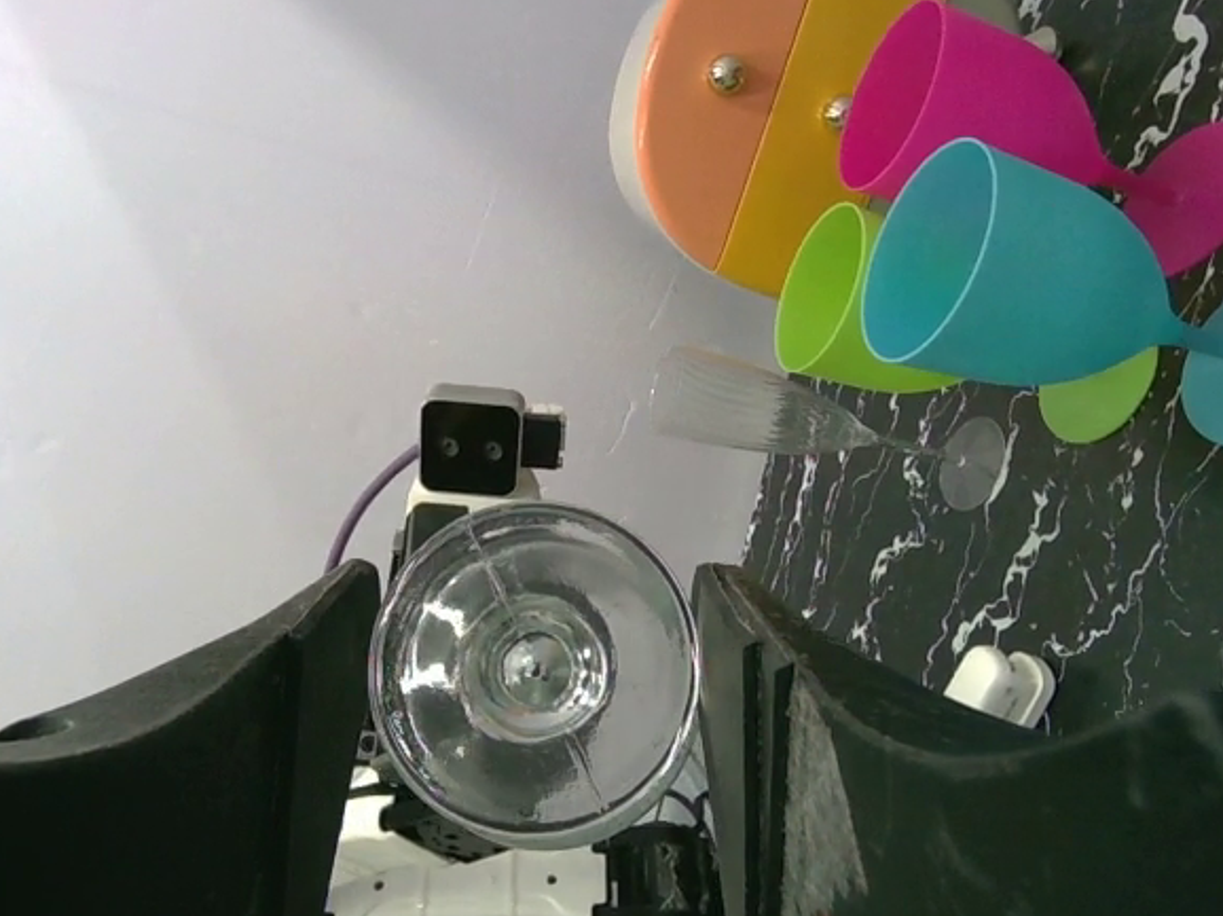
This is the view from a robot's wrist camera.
What's the camera depth reading for the green cup at (815, 305)?

16.9 inches

Does the blue cup at (1012, 278) measure less than 2 inches from side to side?

No

